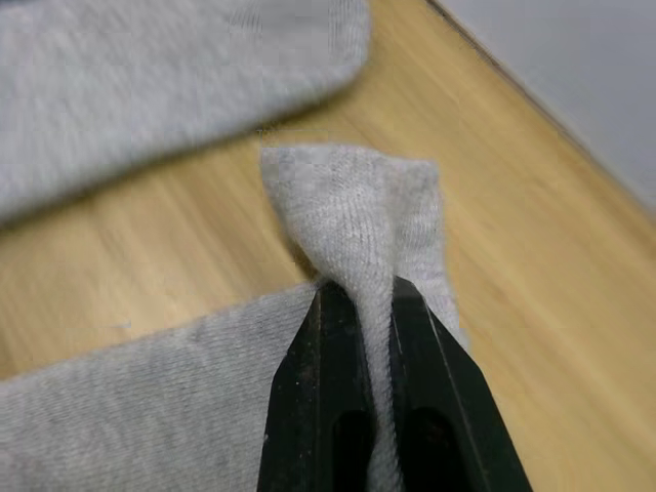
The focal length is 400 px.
### Range to point (276, 391)?
[1] 22.8 cm [2] 3.4 cm [3] 12.1 cm [4] 6.5 cm
4

### Okay, point (259, 85) versus point (142, 320): which one's closer to the camera?
[1] point (142, 320) [2] point (259, 85)
1

### depth check: point (138, 241) beyond point (563, 137)?
[1] Yes [2] No
2

### What depth does the camera see point (609, 322) at?
[1] 7.7 cm [2] 12.6 cm
2

### From this vantage point, how far off is point (510, 150)?
[1] 21.0 cm [2] 14.5 cm
2

